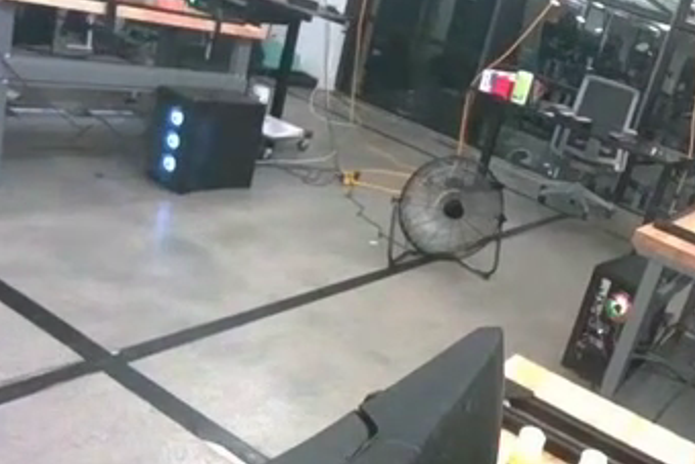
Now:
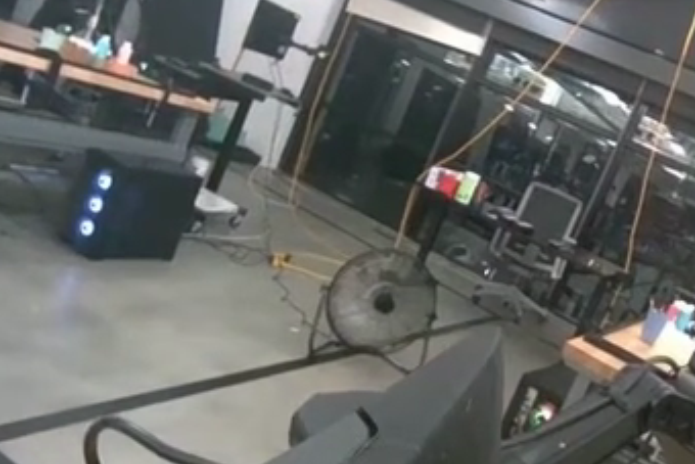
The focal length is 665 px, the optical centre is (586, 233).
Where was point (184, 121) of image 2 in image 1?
[240, 50]
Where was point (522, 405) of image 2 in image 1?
[597, 296]
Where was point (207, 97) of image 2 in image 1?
[257, 23]
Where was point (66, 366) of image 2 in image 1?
[175, 292]
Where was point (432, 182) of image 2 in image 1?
[486, 86]
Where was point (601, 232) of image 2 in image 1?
[661, 120]
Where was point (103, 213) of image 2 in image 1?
[181, 148]
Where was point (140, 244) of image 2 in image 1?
[219, 175]
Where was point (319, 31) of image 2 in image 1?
out of view
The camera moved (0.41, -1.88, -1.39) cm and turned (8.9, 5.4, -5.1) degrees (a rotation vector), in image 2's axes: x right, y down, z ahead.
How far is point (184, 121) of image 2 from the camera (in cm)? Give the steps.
In image 1: (240, 50)
Lens distortion: small
Corrected for the turn = (240, 50) rotated by (-8.9, -5.4, 5.1) degrees = (184, 118)
Disparity in y = 118 − 121 = -3 px, too small to triangulate
Estimated depth ≈ 343.9 cm
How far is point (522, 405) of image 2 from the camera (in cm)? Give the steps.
In image 1: (597, 296)
Lens distortion: small
Corrected for the turn = (597, 296) rotated by (-8.9, -5.4, 5.1) degrees = (523, 401)
Disparity in y = 401 − 405 = -4 px, too small to triangulate
Estimated depth ≈ 266.5 cm
